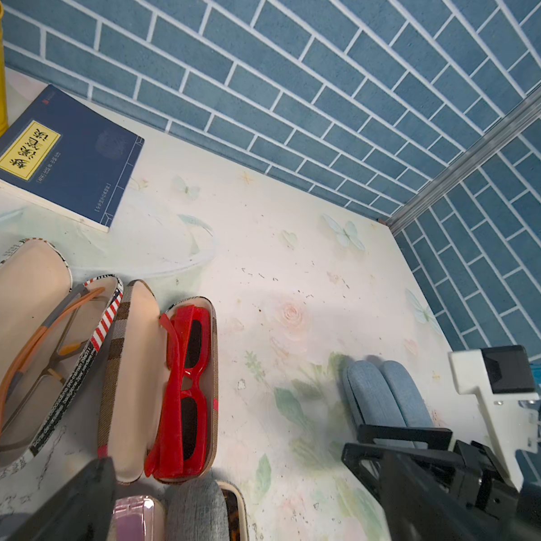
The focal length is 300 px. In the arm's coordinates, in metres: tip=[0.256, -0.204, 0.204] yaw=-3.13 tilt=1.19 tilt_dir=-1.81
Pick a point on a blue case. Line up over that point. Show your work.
Blue case: at (393, 393)
Where the gripper would land: (109, 507)
Error right in the picture ≈ 0.340 m
Error up in the picture ≈ 0.131 m
Picture right, in the arm's axes = (cos(yaw), sin(yaw)) = (cos(-3.13), sin(-3.13)) = (-1.000, -0.012)
Picture up, in the arm's axes = (-sin(yaw), cos(yaw)) = (0.012, -1.000)
Move = error right × picture right + error up × picture up = 0.340 × (-1.000, -0.012) + 0.131 × (0.012, -1.000) = (-0.338, -0.135) m
Goal = tip + move = (0.256, -0.204) + (-0.338, -0.135) = (-0.082, -0.339) m
Length of the move = √((-0.338)² + (-0.135)²) = 0.364 m
Lined up before moving (within 0.02 m)? 0.364 ≥ 0.02, so no
